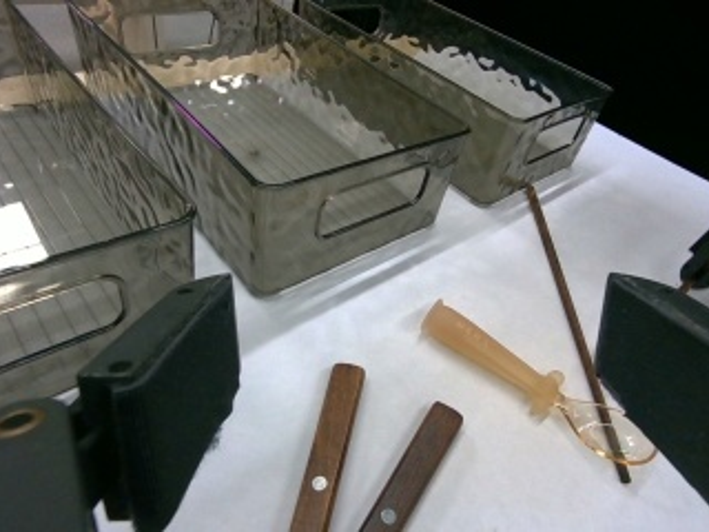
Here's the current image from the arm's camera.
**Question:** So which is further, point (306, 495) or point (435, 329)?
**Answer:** Point (435, 329)

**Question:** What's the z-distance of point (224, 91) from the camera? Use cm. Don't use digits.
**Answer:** Forty-four centimetres

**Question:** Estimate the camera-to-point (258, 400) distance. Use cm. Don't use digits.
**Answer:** Twenty-three centimetres

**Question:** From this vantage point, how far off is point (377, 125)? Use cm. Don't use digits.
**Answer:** Thirty-six centimetres

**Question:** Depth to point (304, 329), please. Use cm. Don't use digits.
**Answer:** Twenty-six centimetres

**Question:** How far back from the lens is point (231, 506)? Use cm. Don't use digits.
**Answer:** Nineteen centimetres

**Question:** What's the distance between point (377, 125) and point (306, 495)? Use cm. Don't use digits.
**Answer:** Twenty-six centimetres

